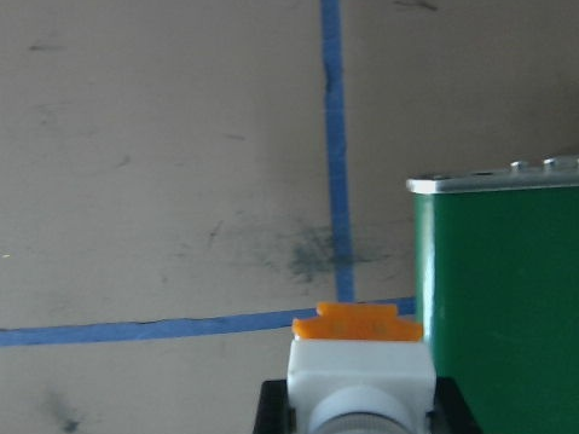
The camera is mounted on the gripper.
Please determine how far apart the surface at x=22, y=429 and the surface at x=105, y=255 are. Use inches.

Approx. 4.6 inches.

Please determine how far apart the surface at x=416, y=68 and the surface at x=294, y=282 are. Use inches.

Approx. 5.2 inches.

Please determine how far apart the surface at x=127, y=177 and the surface at x=9, y=52 are. Use inches.

Approx. 3.4 inches.

